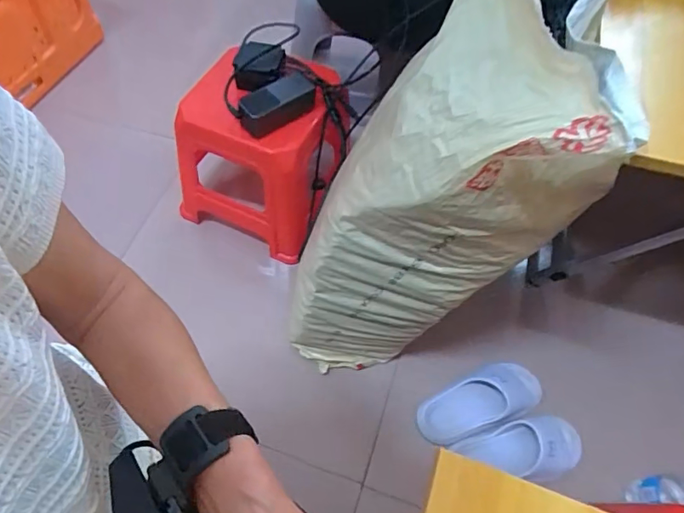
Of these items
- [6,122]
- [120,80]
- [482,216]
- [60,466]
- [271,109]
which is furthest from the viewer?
[120,80]

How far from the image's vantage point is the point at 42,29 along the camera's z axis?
1091mm

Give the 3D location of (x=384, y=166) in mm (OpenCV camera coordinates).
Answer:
(45, -101, 575)

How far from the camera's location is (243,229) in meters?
0.999

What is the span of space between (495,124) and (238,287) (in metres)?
0.713

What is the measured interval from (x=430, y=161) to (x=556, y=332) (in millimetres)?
667

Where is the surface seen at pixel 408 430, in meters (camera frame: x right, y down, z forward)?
(0.113, 0.300, 0.853)

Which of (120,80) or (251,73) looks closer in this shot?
(251,73)

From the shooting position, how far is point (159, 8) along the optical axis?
1271 mm

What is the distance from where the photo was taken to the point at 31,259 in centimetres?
24.1

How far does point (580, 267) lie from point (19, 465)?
0.994 meters

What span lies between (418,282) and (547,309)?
492 millimetres

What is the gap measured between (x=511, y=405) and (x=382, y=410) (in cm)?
21.8

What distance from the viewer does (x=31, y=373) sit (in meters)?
0.239

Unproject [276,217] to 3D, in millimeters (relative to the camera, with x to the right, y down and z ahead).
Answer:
(-126, -73, 940)

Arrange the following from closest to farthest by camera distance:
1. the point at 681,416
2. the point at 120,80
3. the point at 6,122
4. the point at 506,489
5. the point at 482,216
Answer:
the point at 6,122 → the point at 506,489 → the point at 482,216 → the point at 681,416 → the point at 120,80

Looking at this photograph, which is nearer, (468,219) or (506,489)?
(506,489)

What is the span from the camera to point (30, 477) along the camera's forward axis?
0.259 metres

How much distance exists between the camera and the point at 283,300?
102.8 centimetres

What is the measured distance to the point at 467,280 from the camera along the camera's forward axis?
64.6cm

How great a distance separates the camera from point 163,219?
1.077m

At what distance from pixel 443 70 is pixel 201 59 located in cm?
93.3

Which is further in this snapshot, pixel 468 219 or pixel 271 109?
pixel 271 109
